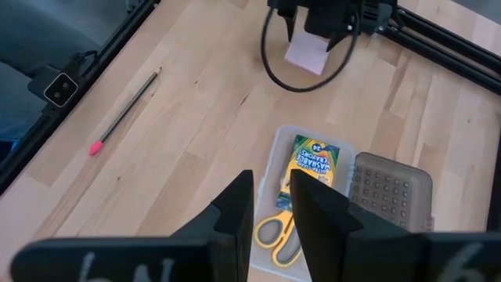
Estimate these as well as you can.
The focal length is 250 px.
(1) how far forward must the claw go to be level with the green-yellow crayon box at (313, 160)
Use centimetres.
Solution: Something like 26.6 centimetres.
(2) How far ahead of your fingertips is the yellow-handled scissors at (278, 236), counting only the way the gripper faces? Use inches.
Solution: Approx. 8.6 inches.
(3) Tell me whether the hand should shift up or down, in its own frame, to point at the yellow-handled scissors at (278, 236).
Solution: It's down.
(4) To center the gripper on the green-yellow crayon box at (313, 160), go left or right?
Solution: Should be right.
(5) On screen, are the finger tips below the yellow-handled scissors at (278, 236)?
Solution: No.
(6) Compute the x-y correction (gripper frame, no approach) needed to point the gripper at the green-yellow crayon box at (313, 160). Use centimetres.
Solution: It's 9.1 centimetres right and 11.2 centimetres down in the gripper's frame.
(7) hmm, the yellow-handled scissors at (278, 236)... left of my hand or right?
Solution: right
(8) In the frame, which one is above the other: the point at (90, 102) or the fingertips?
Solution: In the frame, the point at (90, 102) is above the fingertips.
